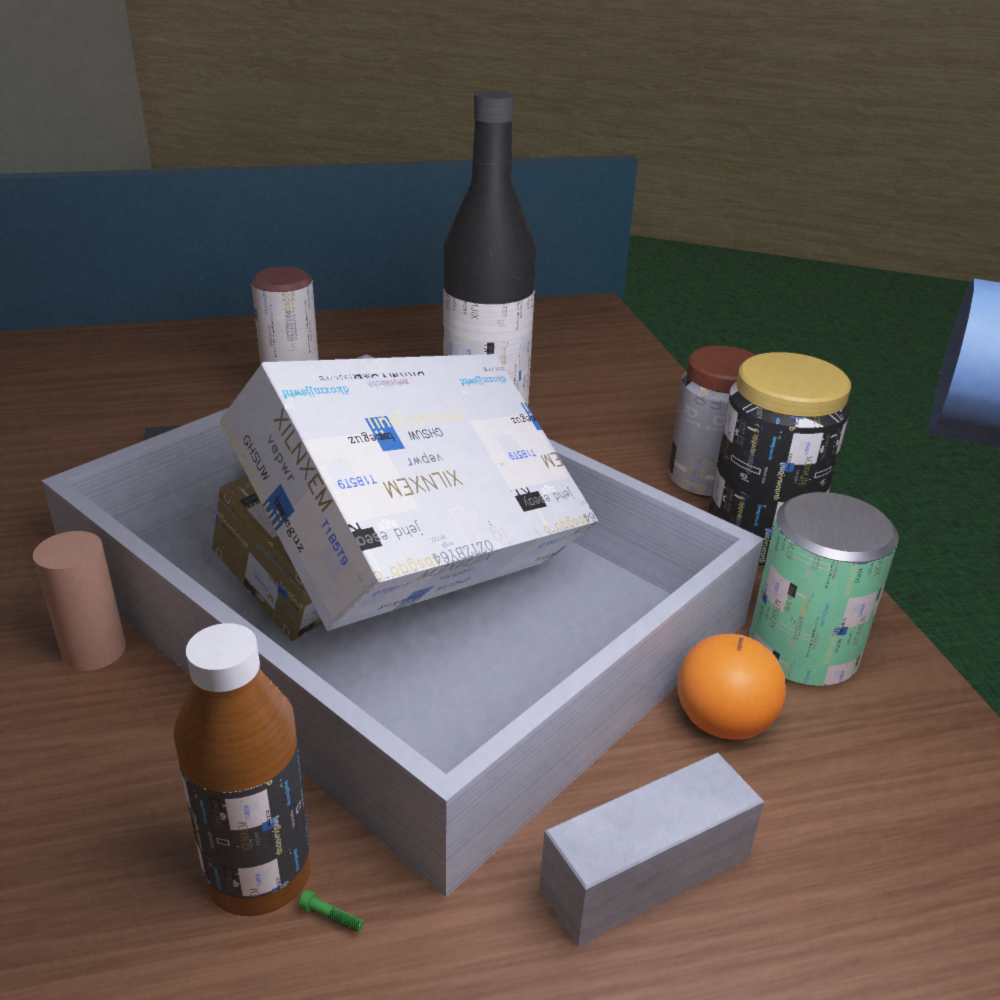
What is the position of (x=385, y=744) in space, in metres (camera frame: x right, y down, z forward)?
(-0.058, 0.123, 0.488)

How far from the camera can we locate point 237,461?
0.791 metres

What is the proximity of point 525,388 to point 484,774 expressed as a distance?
1.423 feet

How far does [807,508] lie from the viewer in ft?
2.026

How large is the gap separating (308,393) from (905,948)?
0.430 metres

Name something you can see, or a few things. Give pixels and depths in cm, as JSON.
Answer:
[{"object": "bottle", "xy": [491, 253], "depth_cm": 75.8}, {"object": "can", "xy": [822, 585], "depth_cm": 59.1}]

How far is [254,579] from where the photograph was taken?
2.152 feet

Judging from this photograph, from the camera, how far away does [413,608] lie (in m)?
0.688

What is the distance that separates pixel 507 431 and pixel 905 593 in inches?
53.14

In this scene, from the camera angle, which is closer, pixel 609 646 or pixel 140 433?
pixel 609 646

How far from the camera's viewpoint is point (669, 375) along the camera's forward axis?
1.024m

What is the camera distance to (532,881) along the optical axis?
20.11 inches

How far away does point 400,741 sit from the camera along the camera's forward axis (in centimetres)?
49.0

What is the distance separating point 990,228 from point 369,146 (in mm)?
2146

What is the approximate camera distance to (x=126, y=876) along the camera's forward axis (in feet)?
1.658

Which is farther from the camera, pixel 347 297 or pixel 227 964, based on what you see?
pixel 347 297

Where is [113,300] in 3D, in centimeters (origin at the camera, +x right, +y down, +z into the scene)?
(-42.8, -22.1, 107.4)

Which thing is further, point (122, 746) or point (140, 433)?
point (140, 433)
